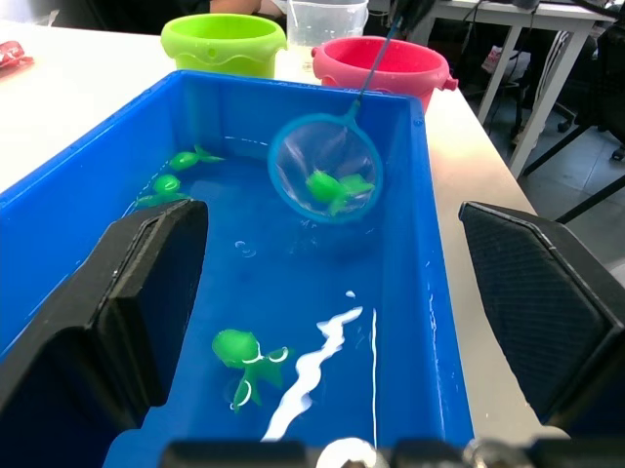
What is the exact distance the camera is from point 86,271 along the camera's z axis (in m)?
0.060

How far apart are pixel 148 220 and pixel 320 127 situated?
7.68 inches

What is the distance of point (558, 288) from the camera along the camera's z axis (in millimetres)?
63

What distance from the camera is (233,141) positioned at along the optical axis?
1.039 ft

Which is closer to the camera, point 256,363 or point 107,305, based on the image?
point 107,305

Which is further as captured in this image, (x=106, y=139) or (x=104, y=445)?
(x=106, y=139)

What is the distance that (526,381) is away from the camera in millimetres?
72

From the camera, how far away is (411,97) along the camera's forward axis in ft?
0.870

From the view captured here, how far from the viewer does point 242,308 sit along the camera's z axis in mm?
199

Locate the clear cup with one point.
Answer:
(328, 19)

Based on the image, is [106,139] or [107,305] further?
[106,139]

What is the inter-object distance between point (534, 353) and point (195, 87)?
0.295 m

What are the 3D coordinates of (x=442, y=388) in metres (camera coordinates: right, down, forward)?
(0.034, 0.041, 0.098)

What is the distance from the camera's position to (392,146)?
27.1cm

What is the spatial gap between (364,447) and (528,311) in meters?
0.043

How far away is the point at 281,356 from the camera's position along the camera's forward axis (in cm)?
17.7

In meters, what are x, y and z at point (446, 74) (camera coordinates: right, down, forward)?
(0.107, -0.125, 0.304)

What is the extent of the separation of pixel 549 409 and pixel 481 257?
35mm
